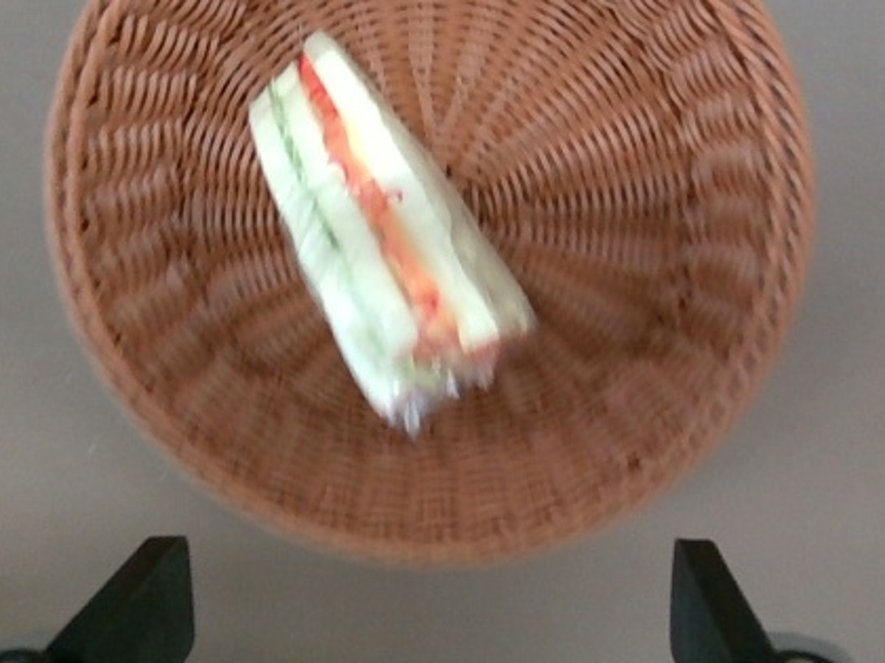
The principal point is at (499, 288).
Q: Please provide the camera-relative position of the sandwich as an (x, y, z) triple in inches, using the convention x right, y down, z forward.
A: [-1.0, 0.1, 10.3]
